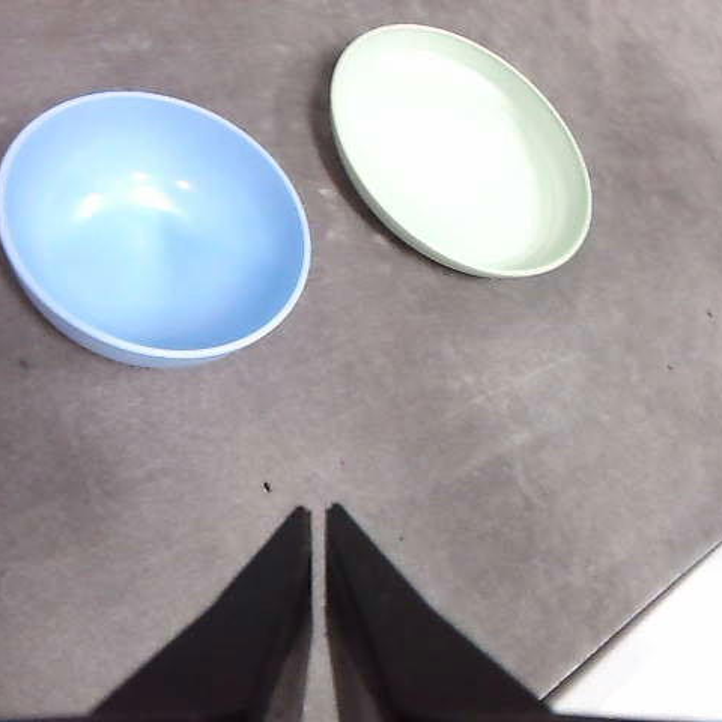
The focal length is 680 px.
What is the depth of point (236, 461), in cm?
32.8
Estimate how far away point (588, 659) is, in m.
0.364
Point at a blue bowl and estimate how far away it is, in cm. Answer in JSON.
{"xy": [152, 229], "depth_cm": 34.8}
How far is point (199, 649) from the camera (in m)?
0.077
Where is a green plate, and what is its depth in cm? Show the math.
Pixel: (456, 151)
Opposite edges: (350, 45), (565, 259)
Apparent size = √((565 - 350)² + (259 - 45)²) = 303 px
Actual size ≈ 19.8 cm
Depth = focal length × actual size / apparent size = 680 × 19.8 / 303 = 44.4 cm
